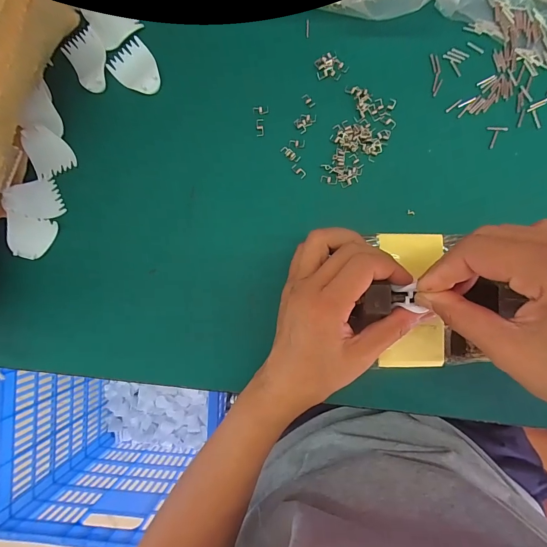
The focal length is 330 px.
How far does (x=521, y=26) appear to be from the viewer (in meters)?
0.27

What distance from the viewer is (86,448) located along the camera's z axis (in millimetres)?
924

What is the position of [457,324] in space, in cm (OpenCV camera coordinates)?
(10.8, 3.0, 19.5)

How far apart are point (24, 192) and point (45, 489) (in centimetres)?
81.2

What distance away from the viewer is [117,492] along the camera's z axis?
786 mm

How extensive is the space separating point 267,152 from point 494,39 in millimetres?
210

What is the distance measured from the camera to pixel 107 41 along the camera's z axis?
30.5cm

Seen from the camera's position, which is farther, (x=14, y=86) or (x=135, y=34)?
(x=135, y=34)

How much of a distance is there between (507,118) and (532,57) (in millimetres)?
53

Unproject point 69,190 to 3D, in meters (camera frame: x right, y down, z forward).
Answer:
(-0.195, -0.079, 0.318)

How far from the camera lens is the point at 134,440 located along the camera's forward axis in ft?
3.29

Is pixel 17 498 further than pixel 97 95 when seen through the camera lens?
Yes

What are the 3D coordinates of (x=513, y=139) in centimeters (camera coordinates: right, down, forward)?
(19.9, -11.1, 27.5)

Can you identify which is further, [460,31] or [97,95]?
[97,95]

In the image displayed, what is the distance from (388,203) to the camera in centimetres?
28.6

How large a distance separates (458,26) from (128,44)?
0.29m

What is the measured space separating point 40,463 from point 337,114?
0.96 meters

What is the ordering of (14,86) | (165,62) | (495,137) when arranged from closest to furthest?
(14,86) < (495,137) < (165,62)

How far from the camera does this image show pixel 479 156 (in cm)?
27.8

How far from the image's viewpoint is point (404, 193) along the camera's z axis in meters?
0.28

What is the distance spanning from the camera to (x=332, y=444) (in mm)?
350

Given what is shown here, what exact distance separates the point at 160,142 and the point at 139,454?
3.161 feet

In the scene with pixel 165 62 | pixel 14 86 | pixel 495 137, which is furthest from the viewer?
pixel 165 62
